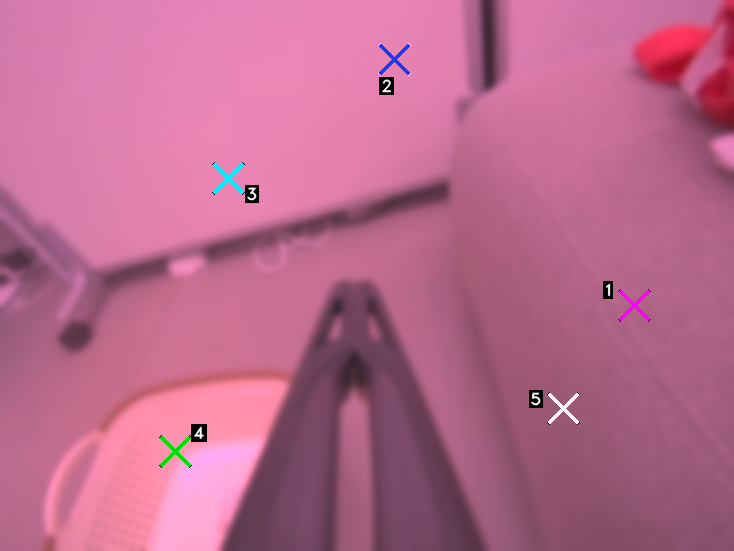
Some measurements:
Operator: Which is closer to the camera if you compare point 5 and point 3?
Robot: point 5
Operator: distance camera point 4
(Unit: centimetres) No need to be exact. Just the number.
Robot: 54
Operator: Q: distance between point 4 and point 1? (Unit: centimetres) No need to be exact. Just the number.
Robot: 60
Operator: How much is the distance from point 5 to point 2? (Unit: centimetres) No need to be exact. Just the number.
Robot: 63
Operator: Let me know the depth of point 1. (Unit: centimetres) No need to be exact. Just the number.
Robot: 19
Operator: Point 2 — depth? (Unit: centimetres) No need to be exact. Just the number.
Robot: 65
